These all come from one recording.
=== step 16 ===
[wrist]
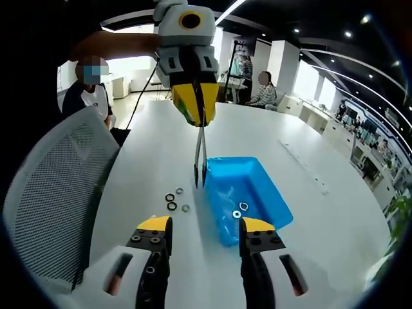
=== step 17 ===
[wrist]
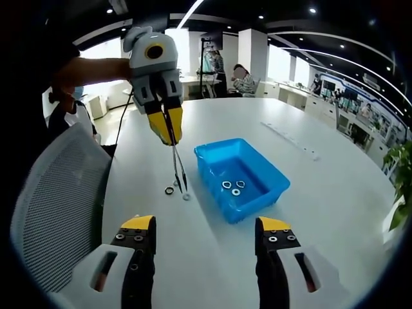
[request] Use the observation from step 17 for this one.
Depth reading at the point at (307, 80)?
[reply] 3831 millimetres.
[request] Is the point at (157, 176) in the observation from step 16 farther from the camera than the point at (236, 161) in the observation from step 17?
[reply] Nope.
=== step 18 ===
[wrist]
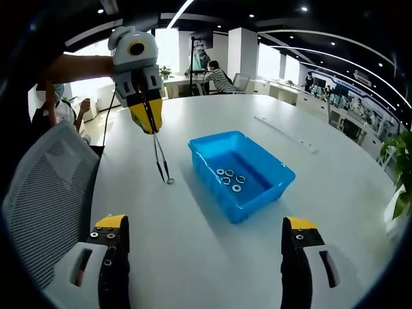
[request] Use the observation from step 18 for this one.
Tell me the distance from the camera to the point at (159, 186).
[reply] 230 millimetres.
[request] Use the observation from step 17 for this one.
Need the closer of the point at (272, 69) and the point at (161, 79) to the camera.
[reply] The point at (161, 79).
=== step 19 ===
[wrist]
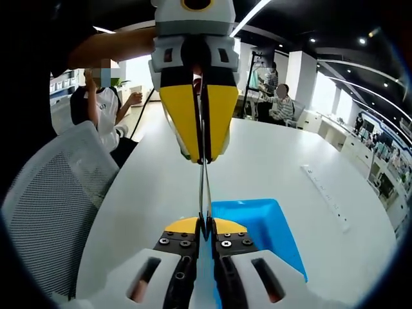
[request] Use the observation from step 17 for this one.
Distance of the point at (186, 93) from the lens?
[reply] 2785 millimetres.
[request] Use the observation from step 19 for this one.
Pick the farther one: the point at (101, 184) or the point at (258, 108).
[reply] The point at (258, 108).
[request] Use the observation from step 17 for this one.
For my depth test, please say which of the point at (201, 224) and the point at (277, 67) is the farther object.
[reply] The point at (277, 67).
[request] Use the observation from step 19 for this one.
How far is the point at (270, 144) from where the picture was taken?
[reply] 522 millimetres.
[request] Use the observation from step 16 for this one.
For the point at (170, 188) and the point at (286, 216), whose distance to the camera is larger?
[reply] The point at (170, 188).
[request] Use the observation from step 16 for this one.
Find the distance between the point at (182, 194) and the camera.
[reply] 256 millimetres.
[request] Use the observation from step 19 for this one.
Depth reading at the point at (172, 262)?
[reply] 49 millimetres.
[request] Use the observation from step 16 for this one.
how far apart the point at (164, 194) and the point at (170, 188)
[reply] 20 millimetres.
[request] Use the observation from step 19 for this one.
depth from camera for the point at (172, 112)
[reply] 72 millimetres.
